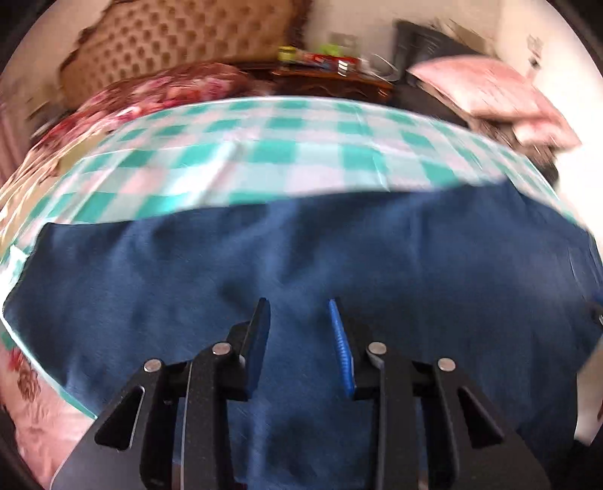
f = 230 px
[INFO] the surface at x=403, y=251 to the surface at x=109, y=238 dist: 0.271 meters.
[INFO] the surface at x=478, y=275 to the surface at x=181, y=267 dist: 0.250 meters.
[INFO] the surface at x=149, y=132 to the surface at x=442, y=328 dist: 0.552 meters.
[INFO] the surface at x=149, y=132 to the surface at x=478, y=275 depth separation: 0.196 meters.
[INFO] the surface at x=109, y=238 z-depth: 0.171 meters.
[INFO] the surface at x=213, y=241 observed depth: 0.179 meters.
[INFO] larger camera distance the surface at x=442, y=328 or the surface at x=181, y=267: The surface at x=181, y=267.
